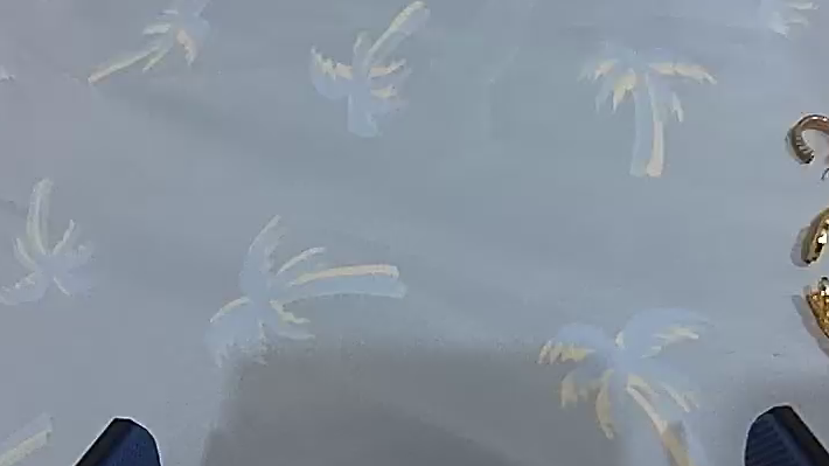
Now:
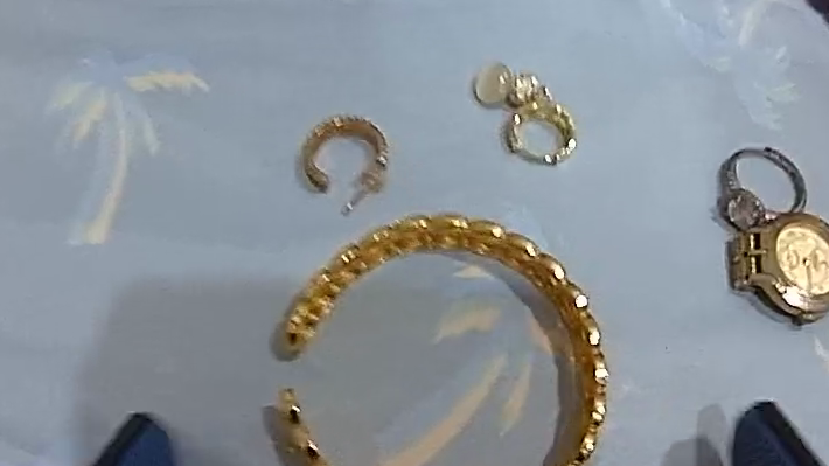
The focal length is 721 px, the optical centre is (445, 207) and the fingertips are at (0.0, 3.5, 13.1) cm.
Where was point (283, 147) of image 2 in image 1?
[773, 129]
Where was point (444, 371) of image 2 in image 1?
out of view
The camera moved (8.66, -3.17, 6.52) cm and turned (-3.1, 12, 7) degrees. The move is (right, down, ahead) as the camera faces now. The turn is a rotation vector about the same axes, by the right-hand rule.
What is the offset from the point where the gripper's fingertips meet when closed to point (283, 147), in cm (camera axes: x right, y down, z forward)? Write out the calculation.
In image 1: (773, 129)
Lens distortion: too large to triangulate
Depth by eye ≈ 15.1 cm
Right of the camera = (x - centre x) · depth / focal length = (283 - 445) · 15.1 / 721 = -3.4 cm
Down from the camera = (y - centre y) · depth / focal length = (147 - 207) · 15.1 / 721 = -1.3 cm
Offset = (right, down, depth) - fingertips = (-3.4, -1.3, 15.1) - (0.0, 3.5, 13.1) = (-3.4, -4.8, 2.0) cm
Between the fingers? no
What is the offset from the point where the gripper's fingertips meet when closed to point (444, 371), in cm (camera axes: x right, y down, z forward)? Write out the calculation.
In image 1: out of view, so can't triangulate
Depth by eye ≈ 12.6 cm
Right of the camera = (x - centre x) · depth / focal length = (444 - 445) · 12.6 / 721 = 0.0 cm
Down from the camera = (y - centre y) · depth / focal length = (371 - 207) · 12.6 / 721 = 2.9 cm
Offset = (right, down, depth) - fingertips = (0.0, 2.9, 12.6) - (0.0, 3.5, 13.1) = (0.0, -0.6, -0.5) cm
Between the fingers? yes
